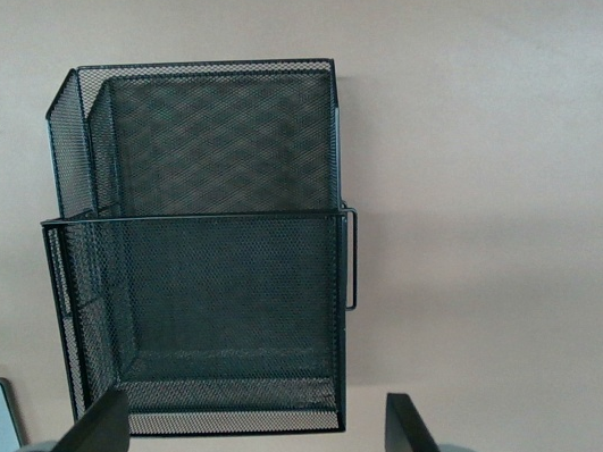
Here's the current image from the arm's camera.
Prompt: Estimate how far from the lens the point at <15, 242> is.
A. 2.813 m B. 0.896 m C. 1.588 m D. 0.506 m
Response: D. 0.506 m

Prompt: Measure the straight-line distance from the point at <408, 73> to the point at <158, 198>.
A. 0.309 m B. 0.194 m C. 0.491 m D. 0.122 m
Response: A. 0.309 m

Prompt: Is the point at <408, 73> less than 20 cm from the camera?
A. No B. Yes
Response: A. No

